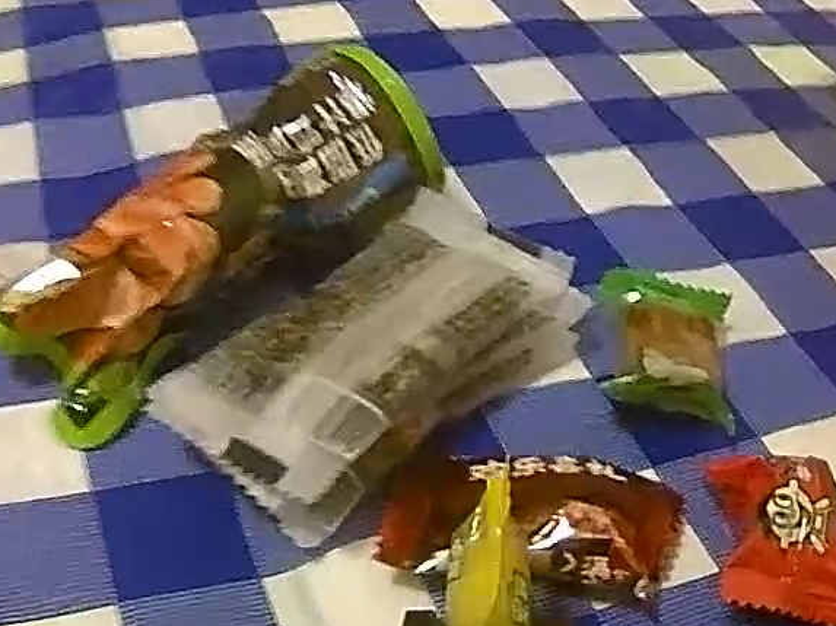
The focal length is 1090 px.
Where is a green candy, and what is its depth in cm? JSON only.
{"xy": [671, 359], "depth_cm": 22.5}
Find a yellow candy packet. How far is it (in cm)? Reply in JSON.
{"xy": [492, 623], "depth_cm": 14.2}
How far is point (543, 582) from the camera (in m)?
0.190
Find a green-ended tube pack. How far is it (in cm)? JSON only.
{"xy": [244, 209], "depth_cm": 22.4}
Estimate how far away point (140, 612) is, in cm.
18.1
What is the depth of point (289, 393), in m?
0.194
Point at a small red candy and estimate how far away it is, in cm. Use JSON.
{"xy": [785, 540], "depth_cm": 19.1}
